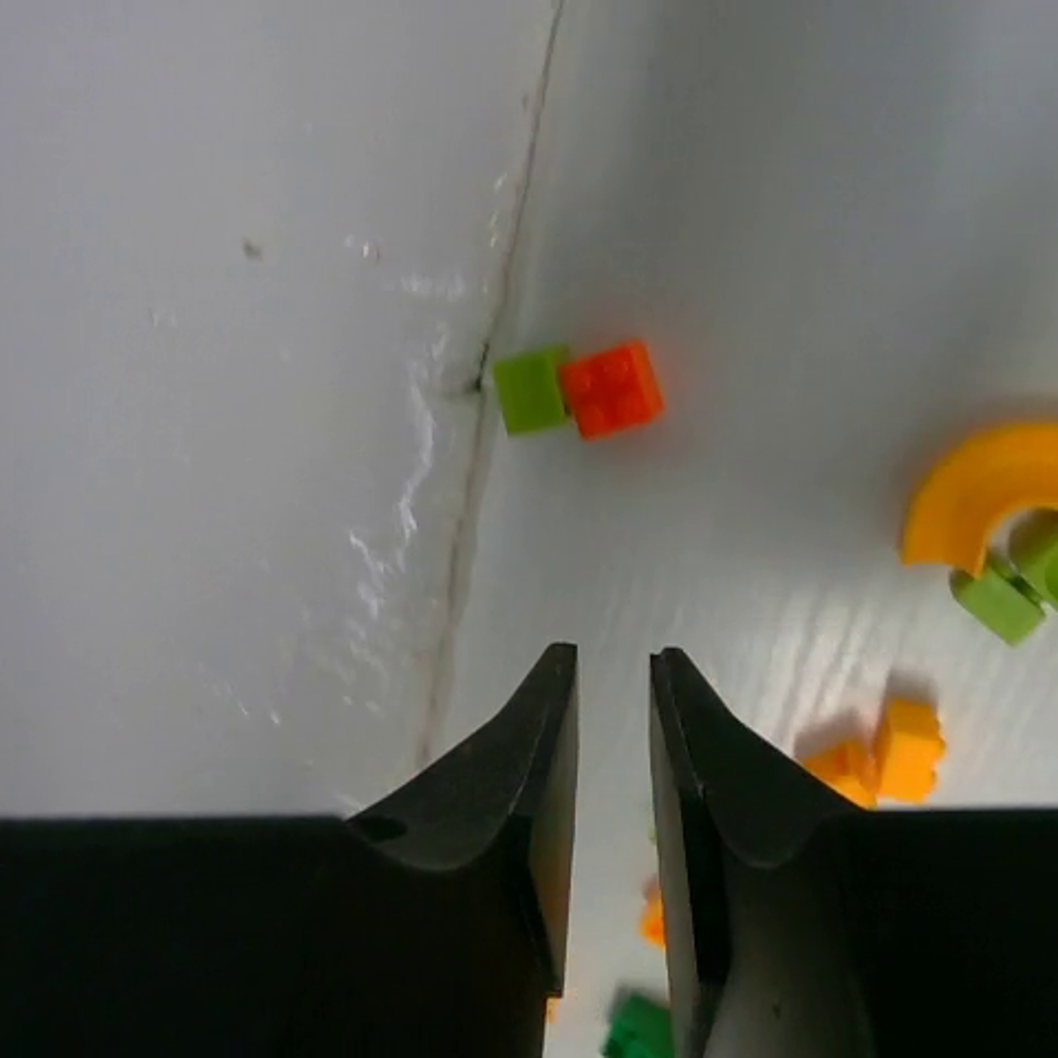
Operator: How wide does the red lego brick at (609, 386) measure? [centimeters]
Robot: 1.8 centimeters
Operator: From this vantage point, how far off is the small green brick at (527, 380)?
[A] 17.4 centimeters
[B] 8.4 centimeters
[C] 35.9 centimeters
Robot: [A]
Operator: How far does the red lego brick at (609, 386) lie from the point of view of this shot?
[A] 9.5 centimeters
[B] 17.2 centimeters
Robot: [B]
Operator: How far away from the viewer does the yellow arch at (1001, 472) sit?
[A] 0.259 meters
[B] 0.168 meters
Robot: [B]
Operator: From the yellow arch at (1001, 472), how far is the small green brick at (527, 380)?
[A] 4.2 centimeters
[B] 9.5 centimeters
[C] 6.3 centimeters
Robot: [B]
